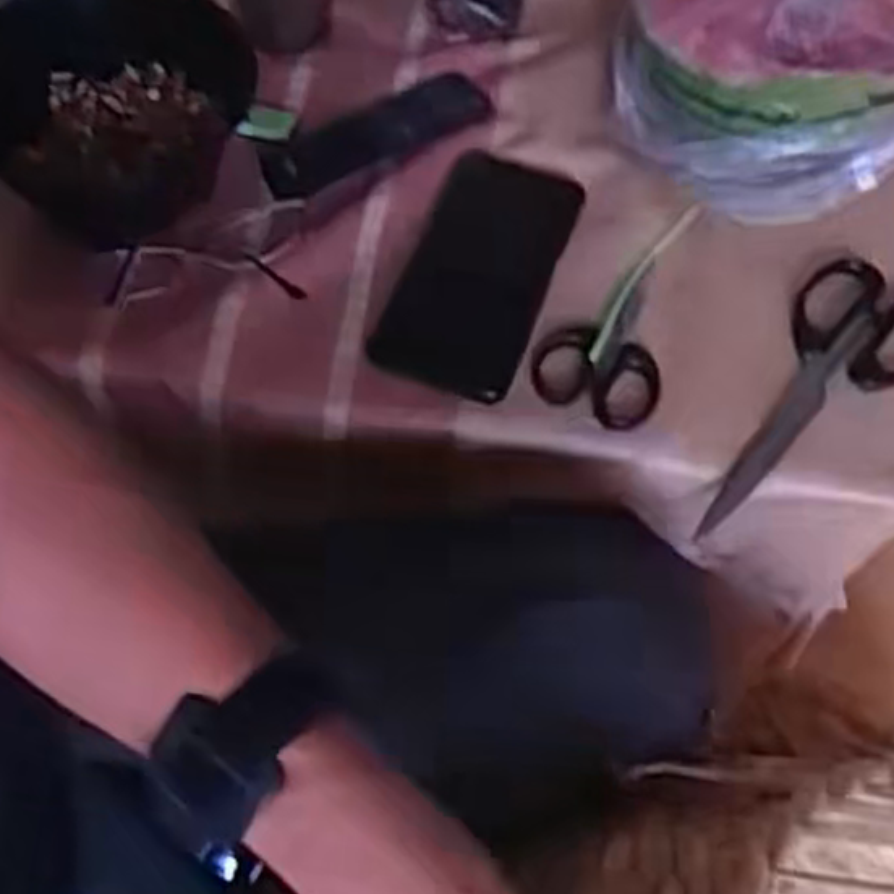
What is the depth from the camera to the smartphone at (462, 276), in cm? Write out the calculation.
Edges: (519, 163), (429, 387)
True size across the line of sight: about 13.7 cm
Apparent size = sqrt((519 - 429)^2 + (387 - 163)^2) = 241 px
Focal length: about 1180 px
Depth = focal length * true size / apparent size = 1180 * 13.7 / 241 = 67.1 cm
